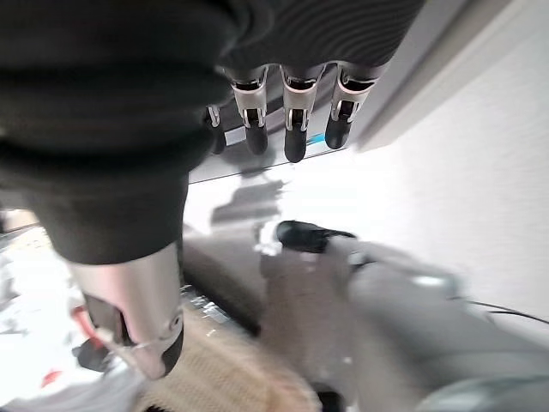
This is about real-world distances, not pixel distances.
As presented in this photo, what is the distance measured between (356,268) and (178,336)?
329 mm

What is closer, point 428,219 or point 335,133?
point 335,133

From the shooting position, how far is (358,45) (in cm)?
7.3

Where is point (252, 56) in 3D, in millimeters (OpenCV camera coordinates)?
(-2, -45, 75)

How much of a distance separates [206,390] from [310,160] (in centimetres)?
48.3

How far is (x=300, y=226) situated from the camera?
61.5 cm

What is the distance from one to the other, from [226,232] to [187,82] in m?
0.618

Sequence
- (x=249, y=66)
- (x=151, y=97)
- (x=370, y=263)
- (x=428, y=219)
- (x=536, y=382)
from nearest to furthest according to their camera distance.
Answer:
(x=151, y=97) < (x=249, y=66) < (x=536, y=382) < (x=370, y=263) < (x=428, y=219)

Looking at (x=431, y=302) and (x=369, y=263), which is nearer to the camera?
(x=431, y=302)

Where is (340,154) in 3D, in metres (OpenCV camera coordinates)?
(0.175, -0.143, 0.603)

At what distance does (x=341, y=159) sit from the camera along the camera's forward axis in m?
0.603

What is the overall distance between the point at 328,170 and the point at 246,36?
1.885 feet

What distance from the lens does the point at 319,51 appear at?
7.4 cm

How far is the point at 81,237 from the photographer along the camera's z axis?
0.201 feet

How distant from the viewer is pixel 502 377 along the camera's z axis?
0.127 m

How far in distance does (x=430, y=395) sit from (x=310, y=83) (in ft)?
0.560

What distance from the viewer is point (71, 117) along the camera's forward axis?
0.044 meters

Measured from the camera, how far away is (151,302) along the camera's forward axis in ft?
0.257

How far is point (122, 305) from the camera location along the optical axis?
7.5 cm

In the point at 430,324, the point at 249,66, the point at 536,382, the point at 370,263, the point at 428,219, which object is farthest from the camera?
the point at 428,219

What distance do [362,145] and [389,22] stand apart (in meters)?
0.540

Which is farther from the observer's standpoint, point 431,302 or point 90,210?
point 431,302

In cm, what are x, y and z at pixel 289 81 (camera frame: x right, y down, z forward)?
(1.4, -6.9, 13.6)
